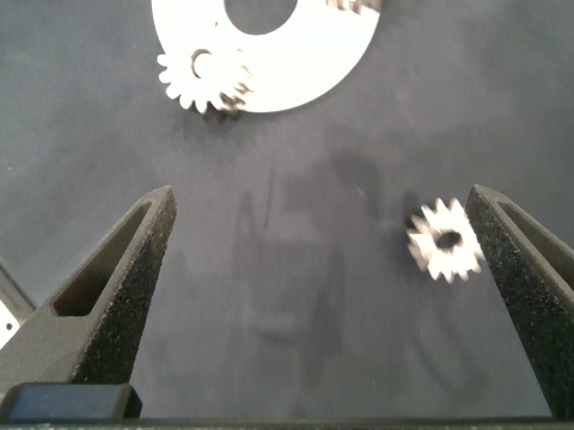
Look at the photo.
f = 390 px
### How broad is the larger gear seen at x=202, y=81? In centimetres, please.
About 3.9 centimetres.

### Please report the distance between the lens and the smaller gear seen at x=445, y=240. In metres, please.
About 0.209 metres.

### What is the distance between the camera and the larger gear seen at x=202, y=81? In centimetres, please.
About 23.8 centimetres.

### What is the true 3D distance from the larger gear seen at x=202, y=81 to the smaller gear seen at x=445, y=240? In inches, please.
About 6.7 inches.

